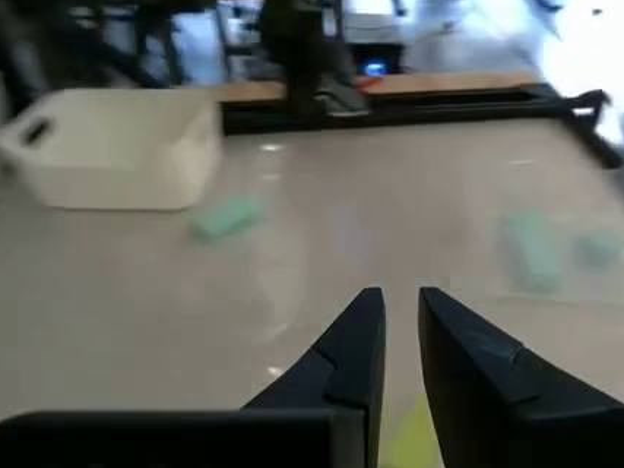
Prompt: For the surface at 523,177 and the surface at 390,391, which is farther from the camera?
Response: The surface at 523,177, by depth.

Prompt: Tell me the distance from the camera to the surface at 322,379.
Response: Roughly 2.6 inches.

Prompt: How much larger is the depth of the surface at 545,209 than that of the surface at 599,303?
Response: 3.9 inches farther.

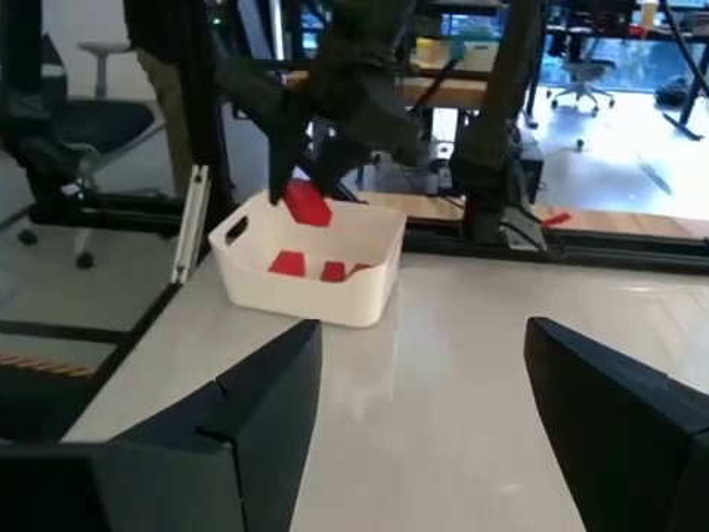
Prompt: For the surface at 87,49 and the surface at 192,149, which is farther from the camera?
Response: The surface at 87,49, by depth.

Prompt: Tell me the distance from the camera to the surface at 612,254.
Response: Roughly 24.1 inches.

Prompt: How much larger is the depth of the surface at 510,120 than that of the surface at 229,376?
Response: 18.5 inches farther.

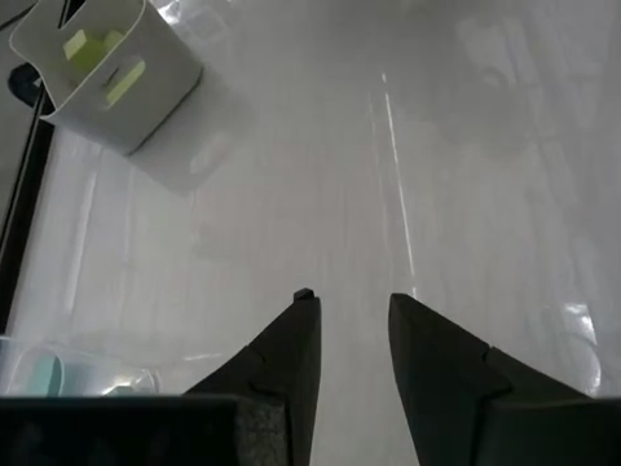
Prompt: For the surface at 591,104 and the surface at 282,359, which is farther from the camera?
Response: The surface at 591,104, by depth.

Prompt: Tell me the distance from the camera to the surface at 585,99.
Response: Roughly 9.2 inches.

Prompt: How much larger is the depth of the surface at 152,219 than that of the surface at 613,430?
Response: 13.2 inches farther.

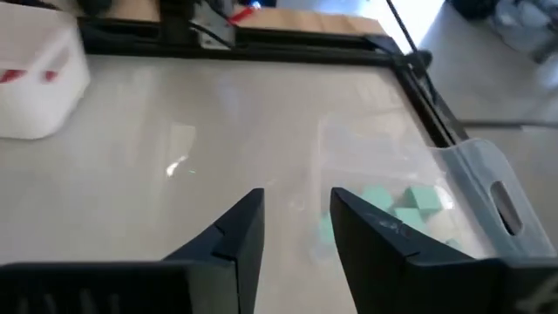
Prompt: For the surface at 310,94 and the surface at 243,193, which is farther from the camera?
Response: The surface at 310,94, by depth.

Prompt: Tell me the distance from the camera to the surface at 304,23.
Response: Roughly 20.9 inches.

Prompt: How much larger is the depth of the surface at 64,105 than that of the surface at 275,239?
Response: 1.8 inches farther.

